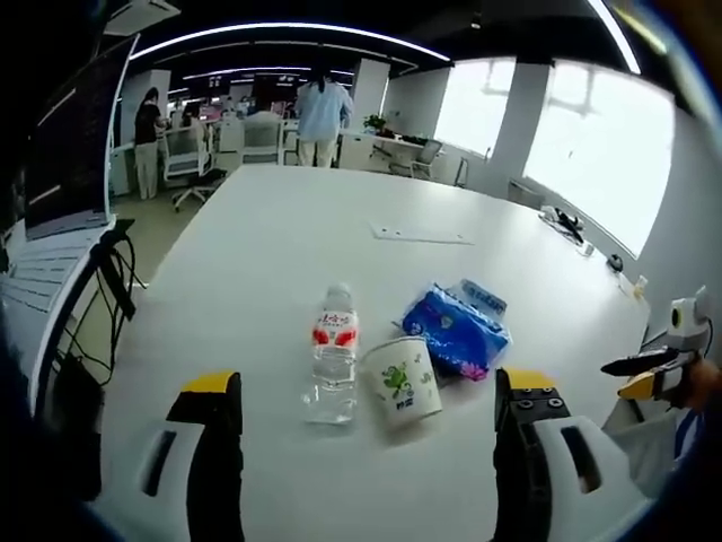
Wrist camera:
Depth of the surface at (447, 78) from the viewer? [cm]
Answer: Close to 356 cm.
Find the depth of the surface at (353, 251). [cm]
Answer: Maybe 47 cm.
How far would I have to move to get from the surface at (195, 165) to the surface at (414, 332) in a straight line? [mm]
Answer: 2653 mm
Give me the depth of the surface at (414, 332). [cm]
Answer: The depth is 28 cm.
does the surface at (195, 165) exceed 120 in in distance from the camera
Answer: no
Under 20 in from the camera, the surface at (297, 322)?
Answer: yes
